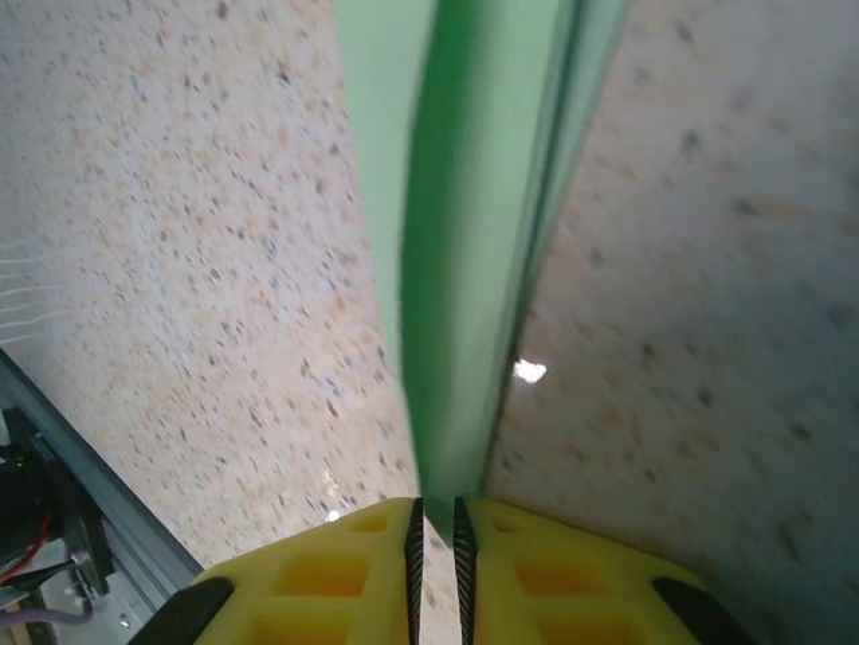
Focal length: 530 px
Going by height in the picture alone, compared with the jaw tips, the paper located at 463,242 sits higher.
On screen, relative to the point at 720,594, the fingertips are higher.
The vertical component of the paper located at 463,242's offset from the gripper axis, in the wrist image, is 5 cm up.
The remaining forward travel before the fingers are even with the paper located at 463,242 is 1 cm.
